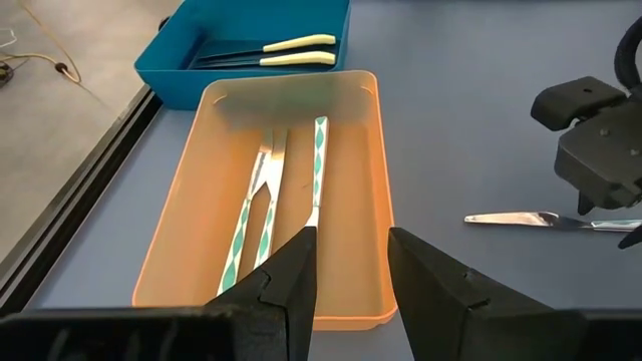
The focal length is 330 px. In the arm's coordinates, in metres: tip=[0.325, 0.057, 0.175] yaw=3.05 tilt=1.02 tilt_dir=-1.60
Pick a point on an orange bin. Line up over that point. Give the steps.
Orange bin: pixel (181, 241)
Going straight down, the gripper lands at: (359, 352)
Gap right in the image ~ -0.150 m
Gap up in the image ~ 0.084 m
Image right, in the arm's axes = (cos(yaw), sin(yaw)) = (cos(3.05), sin(3.05)) = (-0.996, 0.091)
Image up, in the arm's axes = (-sin(yaw), cos(yaw)) = (-0.091, -0.996)
Move = gap right * image right + gap up * image up = -0.150 * (-0.996, 0.091) + 0.084 * (-0.091, -0.996) = (0.142, -0.097) m
Target = tip + move = (0.325, 0.057) + (0.142, -0.097) = (0.467, -0.040) m
Length of the move = sqrt(0.142**2 + (-0.097)**2) = 0.172 m
Lined up before the move (within 0.02 m)? 0.172 >= 0.02, so no
